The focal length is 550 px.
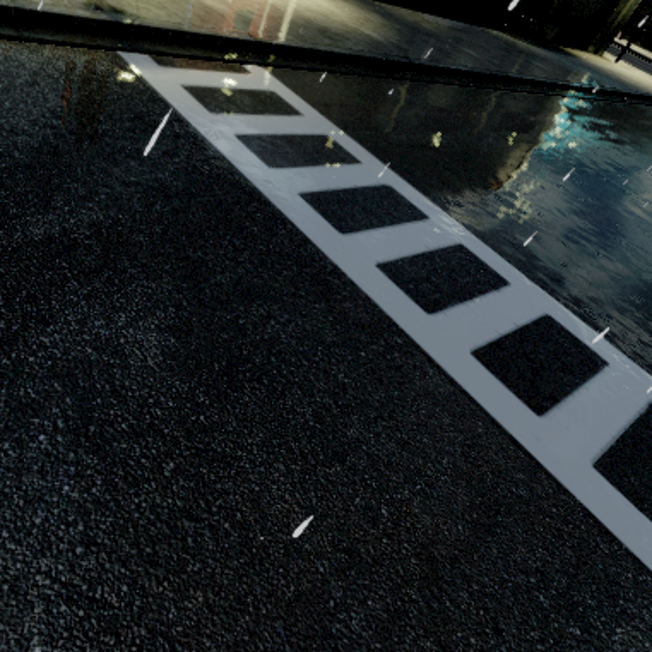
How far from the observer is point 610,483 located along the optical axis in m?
5.07

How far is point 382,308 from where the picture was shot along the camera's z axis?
562cm

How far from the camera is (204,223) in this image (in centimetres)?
543

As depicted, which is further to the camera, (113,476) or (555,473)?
(555,473)

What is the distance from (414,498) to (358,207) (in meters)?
4.14

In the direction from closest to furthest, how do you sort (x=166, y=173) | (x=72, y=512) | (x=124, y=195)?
(x=72, y=512)
(x=124, y=195)
(x=166, y=173)

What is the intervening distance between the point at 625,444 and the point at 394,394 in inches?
97.6

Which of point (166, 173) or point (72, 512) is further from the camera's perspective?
point (166, 173)

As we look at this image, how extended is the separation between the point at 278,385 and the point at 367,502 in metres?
1.07

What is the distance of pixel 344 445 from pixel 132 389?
1587 mm

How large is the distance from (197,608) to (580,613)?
2.62 m

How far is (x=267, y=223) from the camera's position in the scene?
5.93 meters

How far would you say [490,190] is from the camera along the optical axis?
31.4ft

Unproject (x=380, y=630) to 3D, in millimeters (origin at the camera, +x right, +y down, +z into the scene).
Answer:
(290, 1730, 3189)

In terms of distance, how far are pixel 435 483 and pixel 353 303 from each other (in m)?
1.96

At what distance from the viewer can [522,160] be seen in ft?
38.6

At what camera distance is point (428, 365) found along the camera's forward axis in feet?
17.2

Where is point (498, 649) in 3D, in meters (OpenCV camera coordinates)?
(1.00, 1.93, 3.44)

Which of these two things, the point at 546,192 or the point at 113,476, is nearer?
the point at 113,476

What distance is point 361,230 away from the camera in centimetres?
669

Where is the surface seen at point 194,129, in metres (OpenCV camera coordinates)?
(-1.73, -2.55, 6.90)

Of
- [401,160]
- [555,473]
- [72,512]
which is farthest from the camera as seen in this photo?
[401,160]

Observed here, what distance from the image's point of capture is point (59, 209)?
4.65 m
